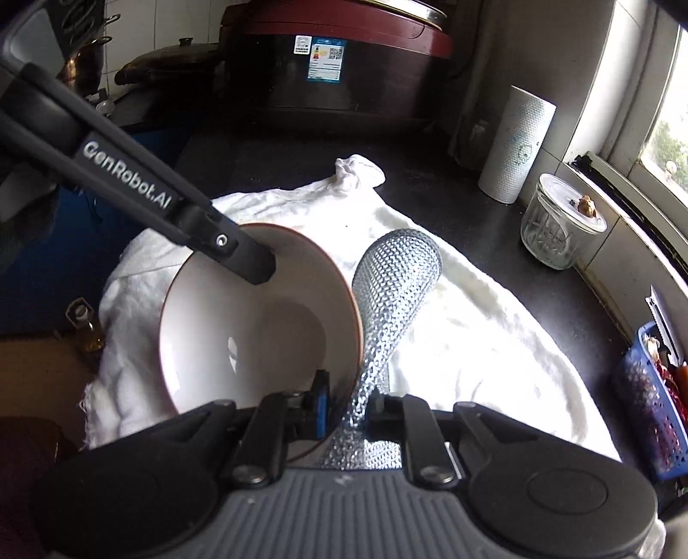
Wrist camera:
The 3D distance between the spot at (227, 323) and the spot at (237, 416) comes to 3.1 inches.
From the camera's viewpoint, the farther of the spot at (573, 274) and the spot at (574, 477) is the spot at (573, 274).
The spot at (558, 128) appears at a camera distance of 13.2 inches.
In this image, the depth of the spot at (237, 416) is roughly 3.1 inches.
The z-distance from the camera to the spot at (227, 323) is 5.9 inches.
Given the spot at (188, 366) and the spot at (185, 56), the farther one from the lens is the spot at (185, 56).
